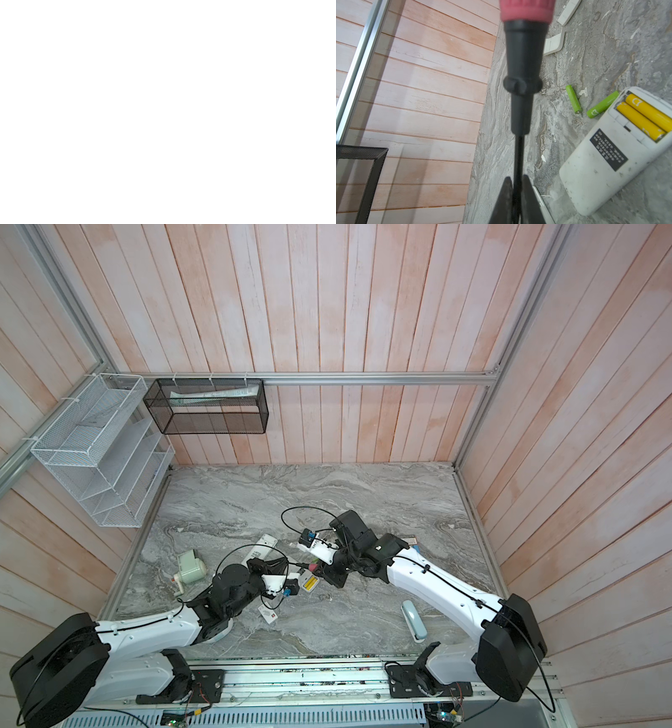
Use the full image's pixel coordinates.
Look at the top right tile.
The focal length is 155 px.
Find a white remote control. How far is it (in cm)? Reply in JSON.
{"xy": [611, 169], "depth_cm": 14.8}
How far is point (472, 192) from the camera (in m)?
0.499
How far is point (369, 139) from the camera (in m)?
0.459
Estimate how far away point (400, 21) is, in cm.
51.9
